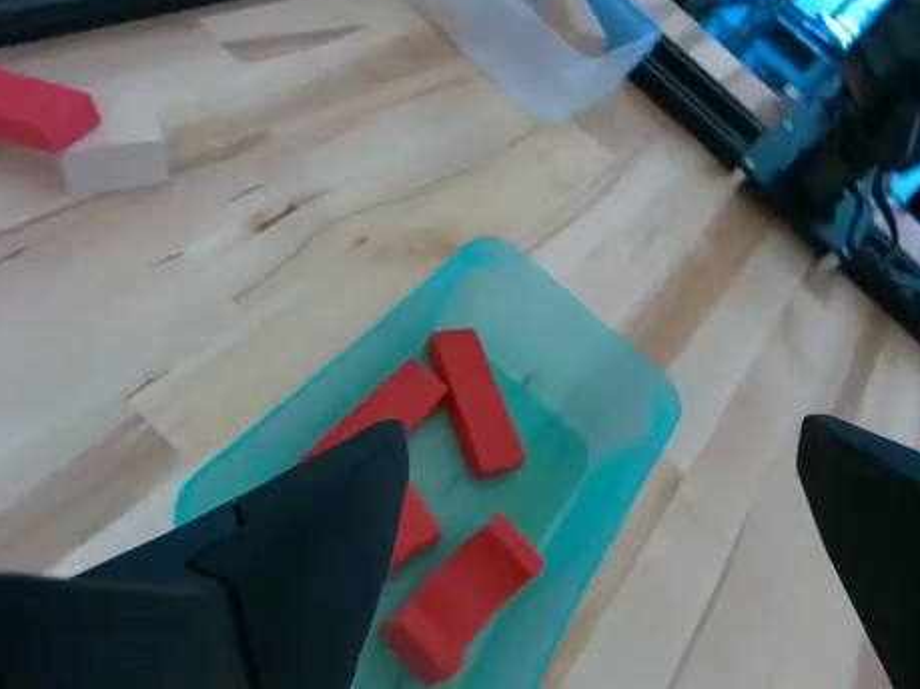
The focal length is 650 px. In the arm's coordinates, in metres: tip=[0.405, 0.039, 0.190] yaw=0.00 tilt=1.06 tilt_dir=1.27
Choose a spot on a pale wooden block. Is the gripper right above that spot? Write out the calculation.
Pale wooden block: pixel (113, 161)
Spot straight below the gripper: (339, 654)
Gap right in the picture ≈ -0.142 m
Gap up in the picture ≈ 0.188 m
Picture right, in the arm's axes = (cos(yaw), sin(yaw)) = (cos(0.00), sin(0.00)) = (1.000, 0.000)
Picture up, in the arm's axes = (-sin(yaw), cos(yaw)) = (0.000, 1.000)
Move = gap right · picture right + gap up · picture up = -0.142 · (1.000, 0.000) + 0.188 · (0.000, 1.000) = (-0.142, 0.188) m
New position = tip + move = (0.405, 0.039) + (-0.142, 0.188) = (0.263, 0.227) m
Length of the move = √((-0.142)² + 0.188²) = 0.236 m
Lined up (within 0.02 m)? 0.236 ≥ 0.02, so no
